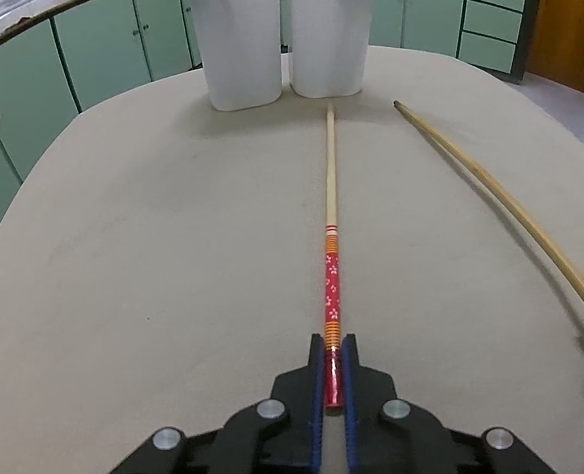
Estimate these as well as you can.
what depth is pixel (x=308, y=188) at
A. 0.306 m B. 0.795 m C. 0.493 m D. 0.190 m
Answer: D
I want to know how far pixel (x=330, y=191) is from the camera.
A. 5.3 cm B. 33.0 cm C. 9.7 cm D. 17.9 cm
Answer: D
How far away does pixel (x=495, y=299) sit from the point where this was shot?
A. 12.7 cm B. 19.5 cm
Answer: A
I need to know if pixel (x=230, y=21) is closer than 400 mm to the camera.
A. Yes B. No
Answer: A
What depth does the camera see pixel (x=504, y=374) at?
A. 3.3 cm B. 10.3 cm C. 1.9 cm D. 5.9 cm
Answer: B
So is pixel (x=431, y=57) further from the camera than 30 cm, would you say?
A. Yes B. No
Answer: A
